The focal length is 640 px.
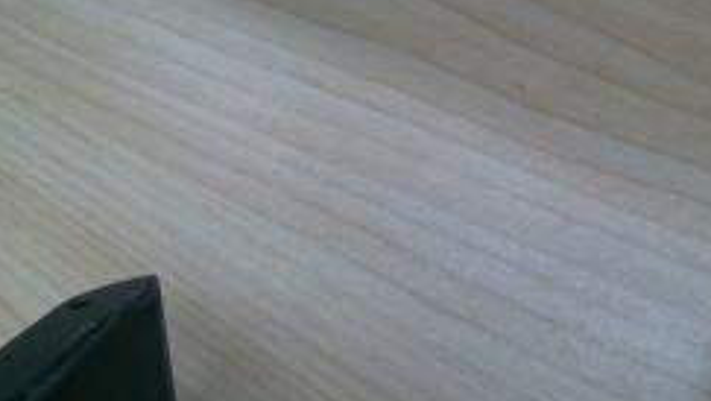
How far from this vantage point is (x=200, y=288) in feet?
0.36

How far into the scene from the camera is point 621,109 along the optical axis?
121 millimetres

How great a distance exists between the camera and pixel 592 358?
0.10 m

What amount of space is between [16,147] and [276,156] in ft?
0.16

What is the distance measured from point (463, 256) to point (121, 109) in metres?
0.07

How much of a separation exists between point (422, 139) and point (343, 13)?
0.04 metres

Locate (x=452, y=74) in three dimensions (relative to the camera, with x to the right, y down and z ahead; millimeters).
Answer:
(20, -25, 129)

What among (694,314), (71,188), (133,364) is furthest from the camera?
(71,188)

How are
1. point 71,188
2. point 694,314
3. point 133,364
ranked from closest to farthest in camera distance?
point 133,364
point 694,314
point 71,188

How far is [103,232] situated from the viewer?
11.7 cm

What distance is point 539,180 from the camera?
0.12 meters

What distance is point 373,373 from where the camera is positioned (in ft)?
0.33

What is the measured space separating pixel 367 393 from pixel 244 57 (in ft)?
0.24

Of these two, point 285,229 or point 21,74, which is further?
point 21,74

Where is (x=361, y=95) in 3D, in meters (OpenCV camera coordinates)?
(0.002, -0.021, 0.128)

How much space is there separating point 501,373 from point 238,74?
0.08m

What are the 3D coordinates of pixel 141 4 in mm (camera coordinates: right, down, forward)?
(-45, -42, 146)

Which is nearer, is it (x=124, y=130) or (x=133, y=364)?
(x=133, y=364)

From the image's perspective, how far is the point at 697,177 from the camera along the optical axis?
0.369ft

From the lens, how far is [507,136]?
4.74 inches

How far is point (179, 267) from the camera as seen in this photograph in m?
0.11

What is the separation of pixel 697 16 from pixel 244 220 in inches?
4.09
